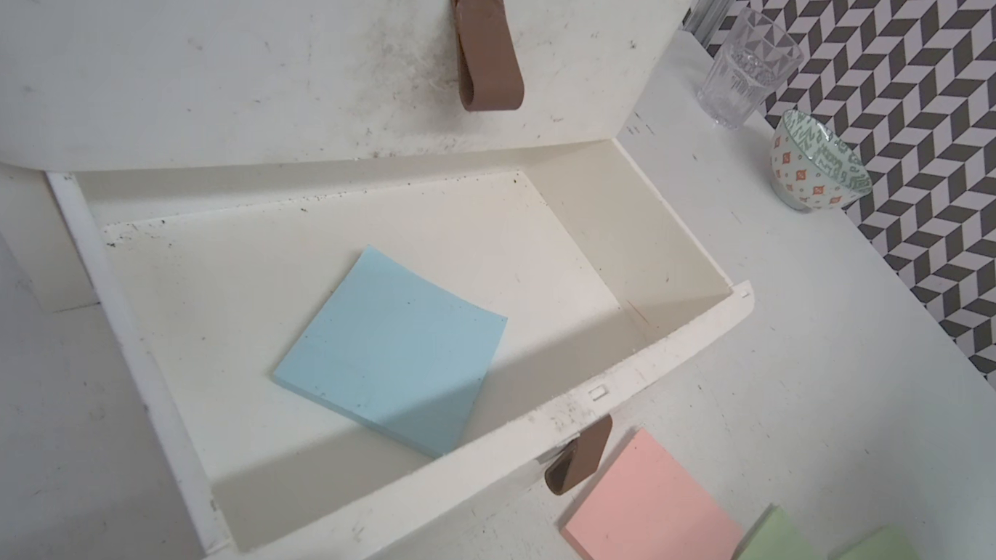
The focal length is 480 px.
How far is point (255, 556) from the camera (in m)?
0.110
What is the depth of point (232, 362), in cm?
20.1
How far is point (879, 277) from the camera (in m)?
0.547
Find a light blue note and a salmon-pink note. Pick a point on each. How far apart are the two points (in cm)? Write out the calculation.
Light blue note: at (392, 351), depth ~ 23.0 cm
Salmon-pink note: at (649, 527), depth ~ 24.7 cm
Offset in the image plane ~ 14.9 cm
Depth offset = 24.7 - 23.0 = 1.7 cm
Total distance = sqrt(offset in the image plane**2 + depth offset**2) = sqrt(14.9**2 + 1.7**2) = 15.0 cm
